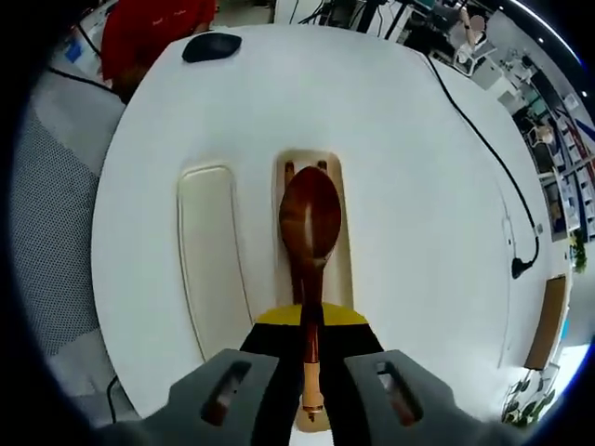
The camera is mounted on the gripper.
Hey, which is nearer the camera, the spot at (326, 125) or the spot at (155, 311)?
the spot at (155, 311)

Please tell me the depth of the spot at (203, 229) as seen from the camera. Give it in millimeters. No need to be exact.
142 mm

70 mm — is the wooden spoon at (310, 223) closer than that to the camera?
nope

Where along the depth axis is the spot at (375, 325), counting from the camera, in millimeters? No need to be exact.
142 mm

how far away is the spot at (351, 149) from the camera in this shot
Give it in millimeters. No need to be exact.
180 mm

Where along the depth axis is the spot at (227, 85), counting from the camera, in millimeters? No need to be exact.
184 mm

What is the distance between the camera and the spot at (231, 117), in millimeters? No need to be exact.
172 mm

